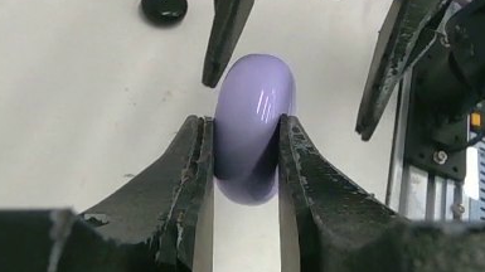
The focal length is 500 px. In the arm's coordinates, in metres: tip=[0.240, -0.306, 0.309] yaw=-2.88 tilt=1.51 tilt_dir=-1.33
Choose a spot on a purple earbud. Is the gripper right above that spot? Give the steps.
Purple earbud: at (257, 88)
Spot straight below the gripper: (249, 127)
Error right in the image ~ 0.000 m
Error up in the image ~ 0.008 m
Image right, in the arm's axes = (cos(yaw), sin(yaw)) = (cos(-2.88), sin(-2.88)) = (-0.966, -0.259)
Image up, in the arm's axes = (-sin(yaw), cos(yaw)) = (0.259, -0.966)
Move = error right * image right + error up * image up = 0.000 * (-0.966, -0.259) + 0.008 * (0.259, -0.966) = (0.002, -0.008) m
New position = tip + move = (0.240, -0.306) + (0.002, -0.008) = (0.242, -0.314) m
Length of the move = sqrt(0.002**2 + (-0.008)**2) = 0.008 m
Lined up (within 0.02 m)? 0.008 < 0.02, so yes
